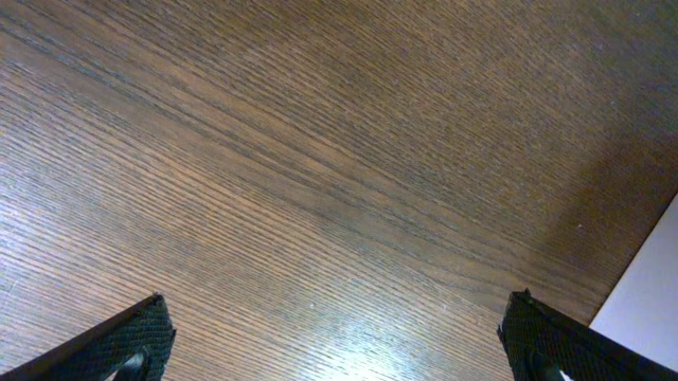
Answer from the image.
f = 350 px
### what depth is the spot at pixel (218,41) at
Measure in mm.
132mm.

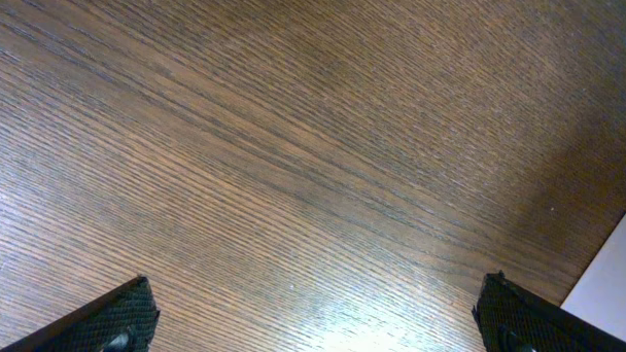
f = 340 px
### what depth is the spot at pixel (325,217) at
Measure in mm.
155mm.

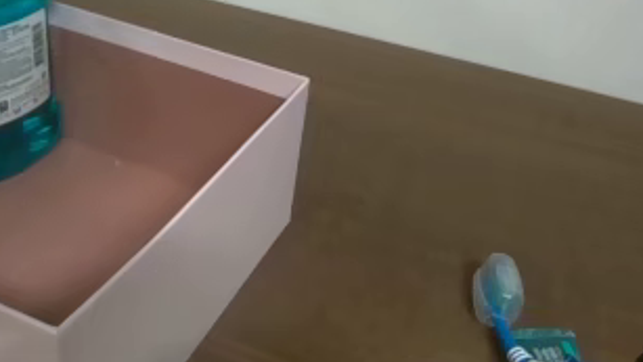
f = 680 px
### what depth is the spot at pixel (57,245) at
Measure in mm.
348mm.

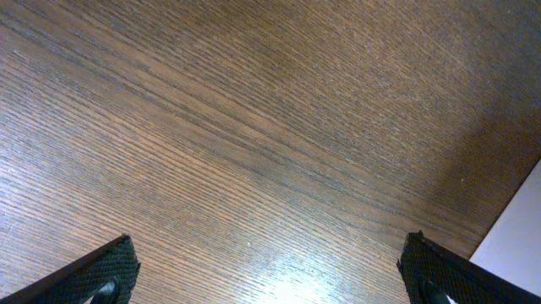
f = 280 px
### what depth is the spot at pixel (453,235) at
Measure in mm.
183mm.

